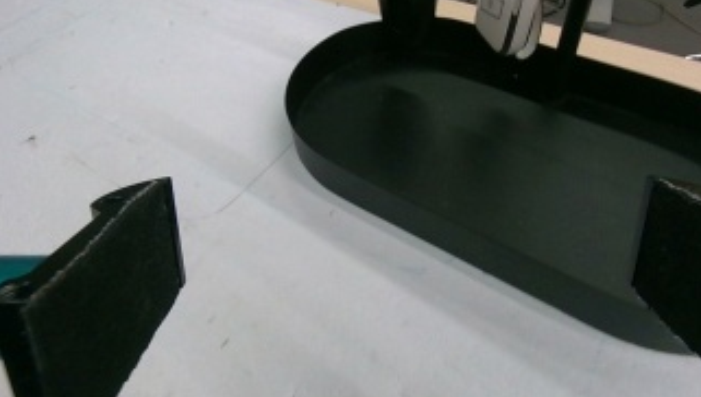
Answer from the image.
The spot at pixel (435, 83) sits 330 mm from the camera.
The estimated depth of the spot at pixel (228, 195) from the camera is 284 mm.
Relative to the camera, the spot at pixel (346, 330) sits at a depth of 227 mm.
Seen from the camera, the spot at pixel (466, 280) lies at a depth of 239 mm.
